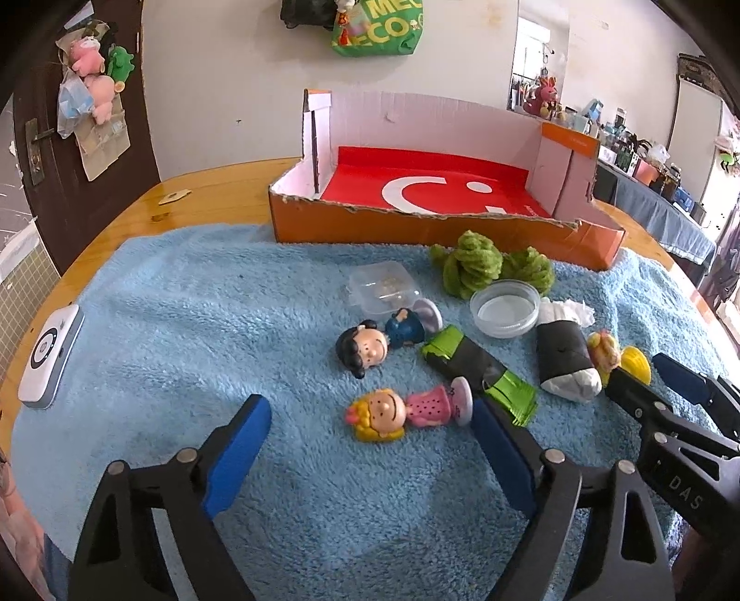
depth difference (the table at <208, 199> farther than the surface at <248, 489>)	20.4 centimeters
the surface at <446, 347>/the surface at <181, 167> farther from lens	The surface at <181, 167>
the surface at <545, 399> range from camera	11.8 centimeters
